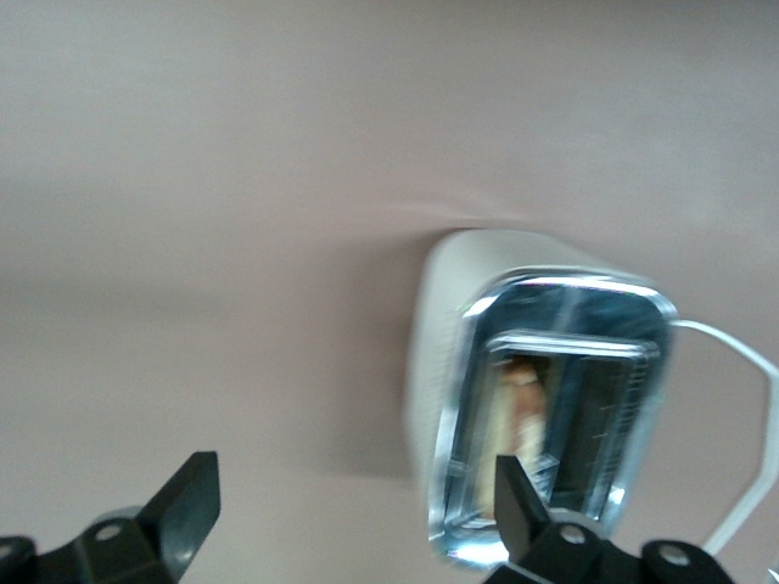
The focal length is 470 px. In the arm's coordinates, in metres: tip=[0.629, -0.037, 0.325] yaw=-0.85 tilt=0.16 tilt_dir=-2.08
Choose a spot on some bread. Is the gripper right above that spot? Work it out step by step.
Bread: at (523, 408)
Going straight down, the gripper lands at: (360, 268)
Error right in the picture ≈ 0.112 m
Error up in the picture ≈ -0.066 m
Picture right, in the arm's axes = (cos(yaw), sin(yaw)) = (cos(-0.85), sin(-0.85)) = (0.660, -0.751)
Picture up, in the arm's axes = (-sin(yaw), cos(yaw)) = (0.751, 0.660)
Move = error right * picture right + error up * picture up = 0.112 * (0.660, -0.751) + (-0.066) * (0.751, 0.660) = (0.024, -0.128) m
Goal = tip + move = (0.629, -0.037) + (0.024, -0.128) = (0.653, -0.165) m
Distance to move = sqrt(0.024^2 + (-0.128)^2) = 0.130 m
Lined up (within 0.02 m)? 0.130 >= 0.02, so no
